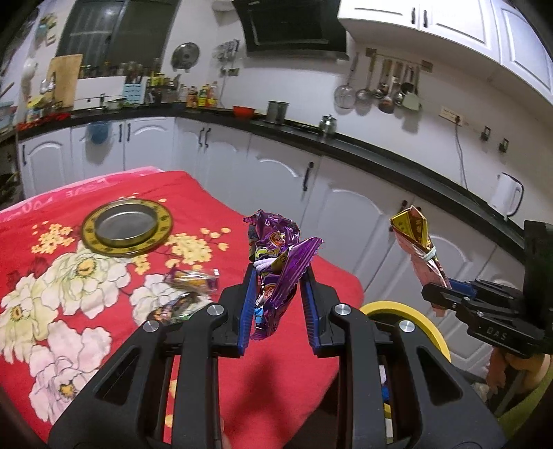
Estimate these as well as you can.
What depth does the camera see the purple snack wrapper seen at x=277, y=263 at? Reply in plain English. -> The depth of the purple snack wrapper seen at x=277, y=263 is 10.7 centimeters.
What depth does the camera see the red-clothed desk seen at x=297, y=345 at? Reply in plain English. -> The depth of the red-clothed desk seen at x=297, y=345 is 23.6 centimeters.
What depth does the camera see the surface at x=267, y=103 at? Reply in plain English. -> The depth of the surface at x=267, y=103 is 150.2 centimeters.
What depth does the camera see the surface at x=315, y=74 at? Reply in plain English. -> The depth of the surface at x=315, y=74 is 121.7 centimeters.
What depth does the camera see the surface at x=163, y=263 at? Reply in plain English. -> The depth of the surface at x=163, y=263 is 29.9 centimeters.
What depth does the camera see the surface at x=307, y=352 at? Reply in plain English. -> The depth of the surface at x=307, y=352 is 22.9 centimeters.
